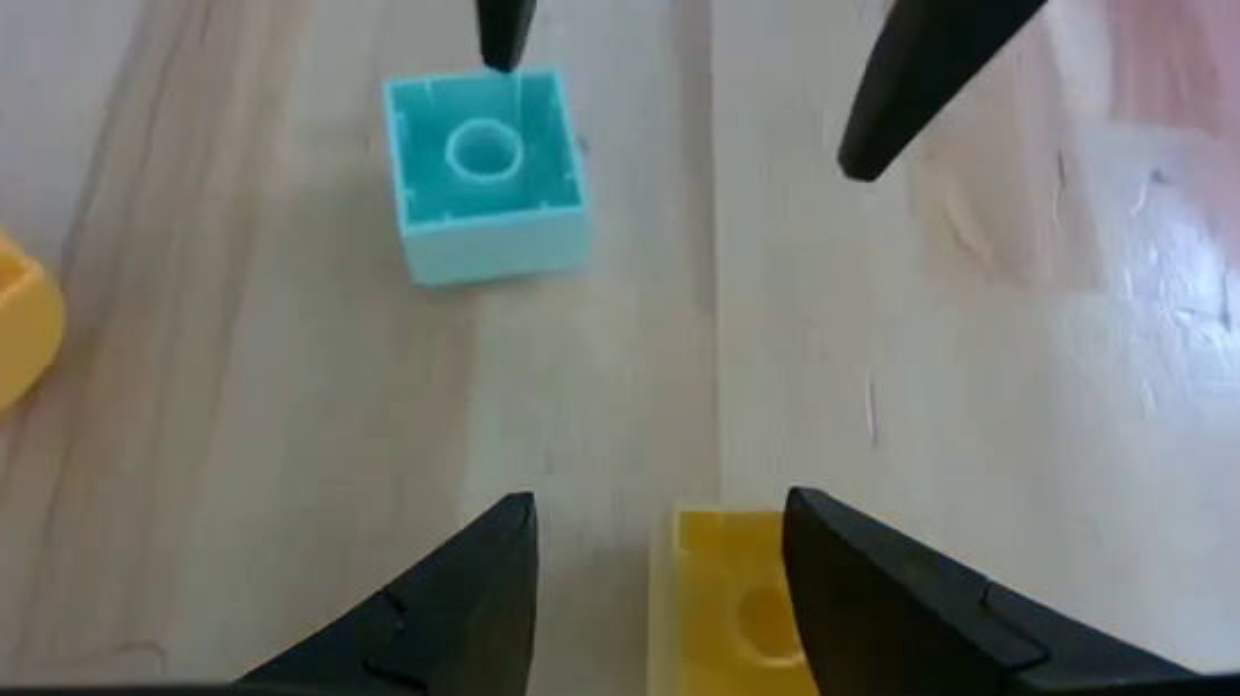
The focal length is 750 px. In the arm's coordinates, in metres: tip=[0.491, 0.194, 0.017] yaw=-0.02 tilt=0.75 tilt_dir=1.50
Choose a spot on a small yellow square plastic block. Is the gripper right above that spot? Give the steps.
Small yellow square plastic block: at (743, 651)
Where the gripper would land: (671, 546)
Gap right in the image ≈ 0.009 m
Gap up in the image ≈ -0.016 m
Image right, in the arm's axes = (cos(yaw), sin(yaw)) = (cos(-0.02), sin(-0.02)) = (1.000, -0.020)
Image up, in the arm's axes = (-sin(yaw), cos(yaw)) = (0.020, 1.000)
Move = gap right × image right + gap up × image up = 0.009 × (1.000, -0.020) + (-0.016) × (0.020, 1.000) = (0.009, -0.016) m
Goal = tip + move = (0.491, 0.194) + (0.009, -0.016) = (0.500, 0.178) m
Length of the move = √(0.009² + (-0.016)²) = 0.018 m
Lined up (within 0.02 m)? 0.018 < 0.02, so yes
